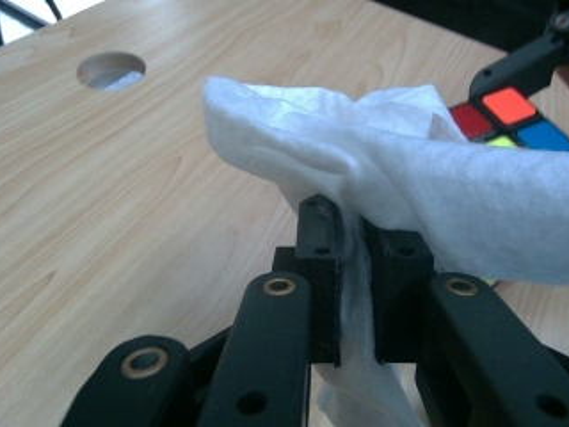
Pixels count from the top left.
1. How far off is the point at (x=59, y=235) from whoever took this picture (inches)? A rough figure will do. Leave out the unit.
9
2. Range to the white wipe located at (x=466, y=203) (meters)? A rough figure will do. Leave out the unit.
0.08
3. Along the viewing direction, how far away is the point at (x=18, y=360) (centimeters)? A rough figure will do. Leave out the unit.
18
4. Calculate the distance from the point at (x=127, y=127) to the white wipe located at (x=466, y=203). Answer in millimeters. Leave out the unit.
248
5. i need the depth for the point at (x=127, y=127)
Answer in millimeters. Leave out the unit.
271
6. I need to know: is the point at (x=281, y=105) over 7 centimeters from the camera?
Yes.
